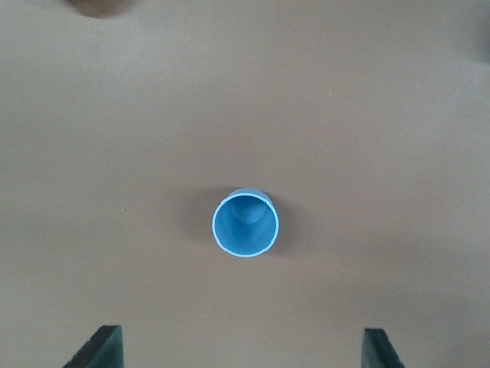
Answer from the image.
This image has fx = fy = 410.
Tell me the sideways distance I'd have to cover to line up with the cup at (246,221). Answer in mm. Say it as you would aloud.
Twenty-four millimetres to the left
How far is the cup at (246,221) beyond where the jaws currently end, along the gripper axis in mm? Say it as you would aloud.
Four hundred twenty-one millimetres
